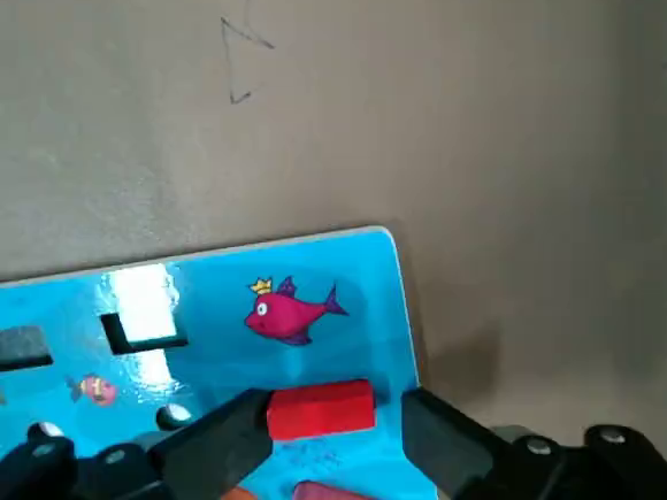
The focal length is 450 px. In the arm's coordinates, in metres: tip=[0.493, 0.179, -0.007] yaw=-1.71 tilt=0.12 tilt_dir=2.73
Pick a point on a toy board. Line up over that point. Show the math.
Toy board: at (335, 351)
Spot straight below the gripper: (345, 382)
Offset right in the picture ≈ -0.002 m
Offset up in the picture ≈ 0.018 m
Picture right, in the arm's axes = (cos(yaw), sin(yaw)) = (cos(-1.71), sin(-1.71)) = (-0.139, -0.990)
Picture up, in the arm's axes = (-sin(yaw), cos(yaw)) = (0.990, -0.139)
Move = offset right * picture right + offset up * picture up = -0.002 * (-0.139, -0.990) + 0.018 * (0.990, -0.139) = (0.018, -0.001) m
New position = tip + move = (0.493, 0.179) + (0.018, -0.001) = (0.511, 0.178) m
Length of the move = sqrt(0.018^2 + (-0.001)^2) = 0.018 m
Lined up before moving (within 0.02 m)? 0.018 < 0.02, so yes
